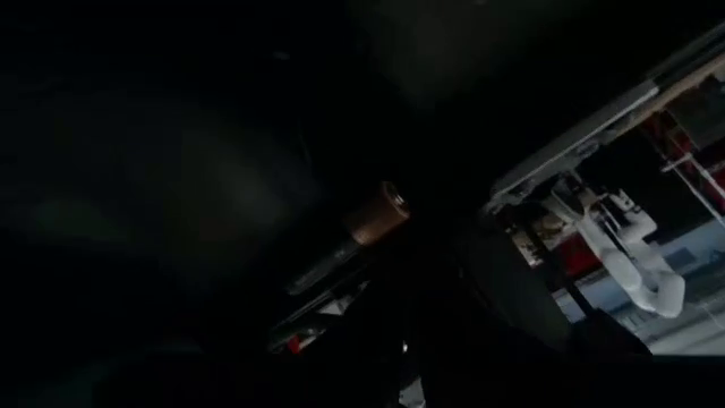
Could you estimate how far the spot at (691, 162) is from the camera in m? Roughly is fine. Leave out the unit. 2.5
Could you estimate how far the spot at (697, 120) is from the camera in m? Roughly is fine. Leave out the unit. 2.2
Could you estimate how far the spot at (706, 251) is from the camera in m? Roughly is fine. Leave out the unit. 3.1
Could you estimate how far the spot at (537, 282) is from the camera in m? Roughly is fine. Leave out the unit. 0.1
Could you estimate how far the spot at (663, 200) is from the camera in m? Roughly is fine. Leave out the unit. 2.7
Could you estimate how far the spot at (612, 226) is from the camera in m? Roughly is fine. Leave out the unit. 2.0
